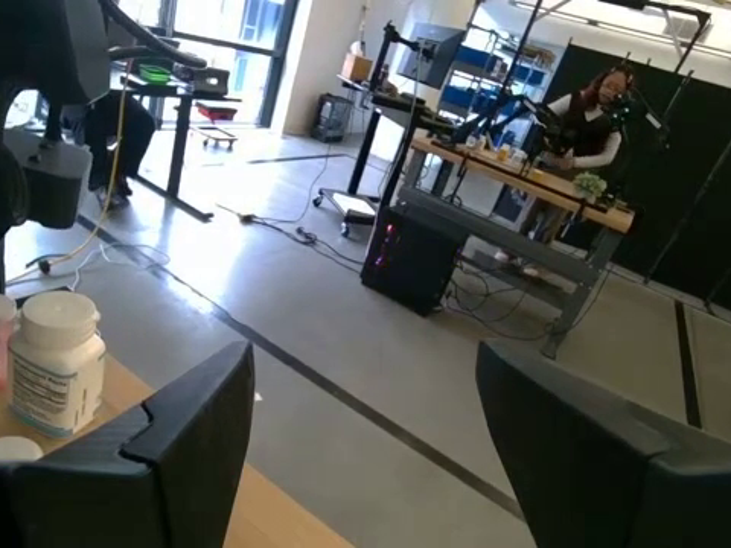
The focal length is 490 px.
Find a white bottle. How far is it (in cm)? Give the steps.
Position in the image: (58, 349)
Edges: (54, 436), (59, 291)
Size in pixels = √((59 − 54)² + (436 − 291)²) = 145 px
Real size ≈ 9.0 cm
Depth = focal length × real size ÷ size in pixels = 490 × 9.0 ÷ 145 = 30.4 cm
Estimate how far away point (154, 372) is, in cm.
180.2
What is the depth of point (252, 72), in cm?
496.3
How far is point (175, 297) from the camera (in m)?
2.26
